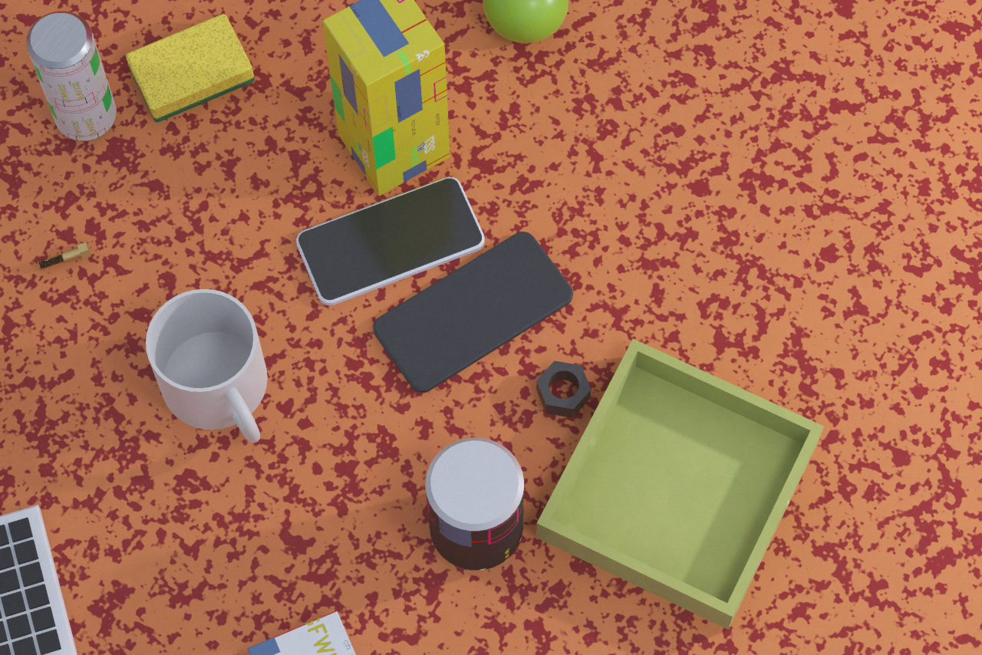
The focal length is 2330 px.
(1) the depth at the can at (x=475, y=503)?
a. 5.50 m
b. 1.74 m
c. 9.78 m
d. 3.09 m
Solution: b.
(2) Between the tray at (x=679, y=483) and the surface at (x=784, y=63), what's the distance?
a. 0.40 m
b. 0.18 m
c. 0.04 m
d. 0.09 m
Solution: a.
(3) how far away is the mug at (x=208, y=360) from the camera in this shot
a. 1.90 m
b. 2.85 m
c. 1.26 m
d. 4.29 m
Solution: a.
(4) how far away is the tray at (x=679, y=483) from the camera in this shot
a. 2.88 m
b. 4.47 m
c. 6.95 m
d. 1.86 m
Solution: d.
(5) what depth is the surface at (x=407, y=29) at
a. 2.92 m
b. 1.80 m
Solution: b.
(6) Is the camera more than 4.5 m away from the phone at (x=390, y=241)?
a. No
b. Yes
Solution: a.
(7) the depth at the surface at (x=480, y=308)?
a. 2.85 m
b. 1.91 m
c. 4.25 m
d. 6.33 m
Solution: b.
